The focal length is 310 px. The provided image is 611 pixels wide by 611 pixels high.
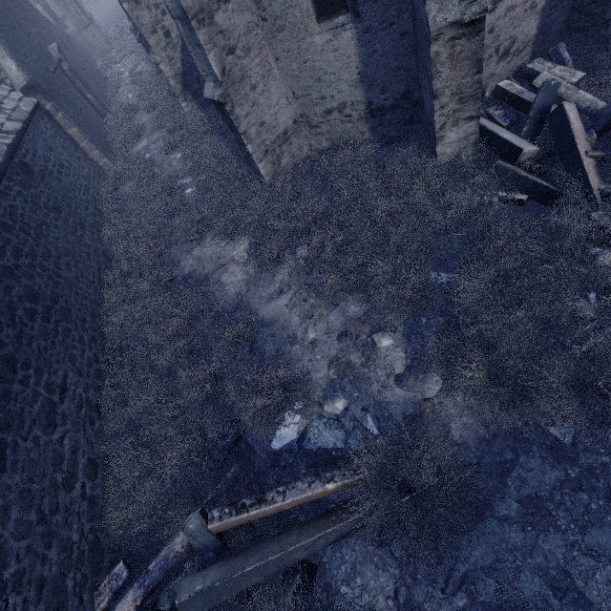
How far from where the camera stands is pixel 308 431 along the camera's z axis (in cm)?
394

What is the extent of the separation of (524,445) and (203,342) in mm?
4529

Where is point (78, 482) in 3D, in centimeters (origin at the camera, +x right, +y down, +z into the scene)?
(-307, 240, 414)

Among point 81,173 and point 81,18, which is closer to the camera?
point 81,173

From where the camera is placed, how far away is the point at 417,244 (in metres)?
4.46

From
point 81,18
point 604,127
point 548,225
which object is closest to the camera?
point 548,225

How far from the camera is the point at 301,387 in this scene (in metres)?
4.09

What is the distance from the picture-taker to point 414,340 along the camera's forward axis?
4.06m

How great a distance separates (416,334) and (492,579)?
2.47m

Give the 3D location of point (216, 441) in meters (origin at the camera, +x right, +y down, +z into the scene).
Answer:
(-1.20, 1.83, 4.11)

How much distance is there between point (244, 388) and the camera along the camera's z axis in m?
4.31

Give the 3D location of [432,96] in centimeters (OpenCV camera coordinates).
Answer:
(180, -295, 432)

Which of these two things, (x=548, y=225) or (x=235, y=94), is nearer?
(x=548, y=225)

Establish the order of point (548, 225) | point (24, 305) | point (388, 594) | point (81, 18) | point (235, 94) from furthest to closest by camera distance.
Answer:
point (81, 18), point (235, 94), point (24, 305), point (548, 225), point (388, 594)

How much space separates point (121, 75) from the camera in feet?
69.8

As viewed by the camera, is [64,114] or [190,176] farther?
[64,114]

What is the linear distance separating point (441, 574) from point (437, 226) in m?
4.13

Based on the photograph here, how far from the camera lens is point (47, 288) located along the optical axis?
5.68 meters

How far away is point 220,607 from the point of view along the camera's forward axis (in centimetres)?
321

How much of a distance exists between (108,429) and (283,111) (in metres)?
6.72

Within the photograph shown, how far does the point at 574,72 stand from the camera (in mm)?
4840

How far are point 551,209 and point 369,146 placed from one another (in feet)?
11.0

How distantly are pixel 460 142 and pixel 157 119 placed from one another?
41.1 feet
